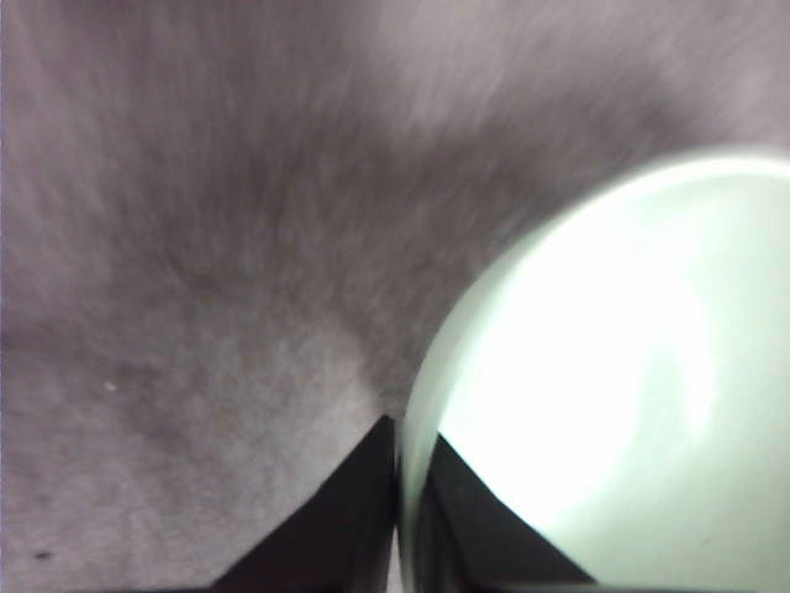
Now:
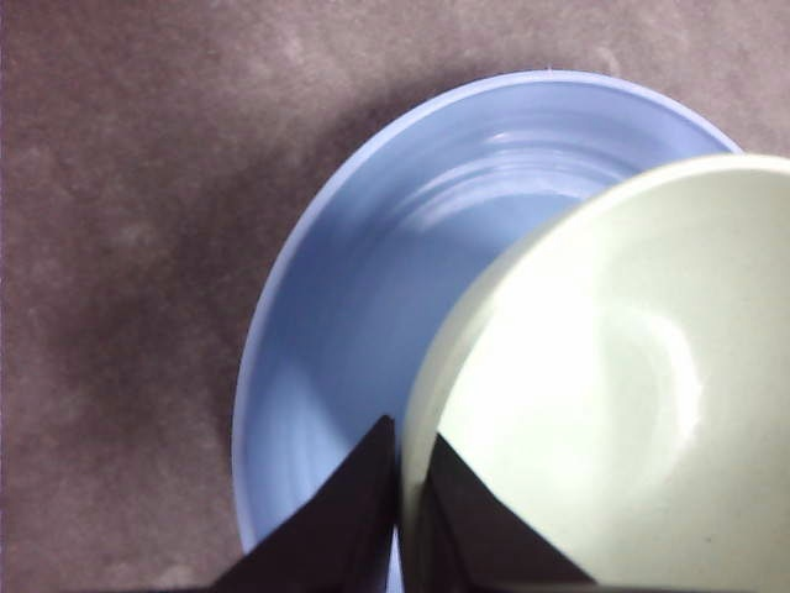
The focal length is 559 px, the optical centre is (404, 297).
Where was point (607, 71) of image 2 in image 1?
out of view
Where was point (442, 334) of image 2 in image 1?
moved
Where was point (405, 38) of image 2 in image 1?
out of view
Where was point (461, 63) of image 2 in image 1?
out of view
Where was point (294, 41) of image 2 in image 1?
out of view
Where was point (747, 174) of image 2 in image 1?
moved
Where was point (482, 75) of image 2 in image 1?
out of view
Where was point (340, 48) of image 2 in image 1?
out of view
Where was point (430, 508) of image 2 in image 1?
on the gripper
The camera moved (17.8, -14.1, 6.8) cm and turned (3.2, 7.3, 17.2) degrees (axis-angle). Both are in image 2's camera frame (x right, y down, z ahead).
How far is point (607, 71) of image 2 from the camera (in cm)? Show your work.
Same point in image 1: out of view, so can't triangulate
Depth by eye ≈ 20.1 cm
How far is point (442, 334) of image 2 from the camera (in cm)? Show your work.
Same point in image 1: it moved, so can't triangulate
Depth by eye ≈ 11.1 cm
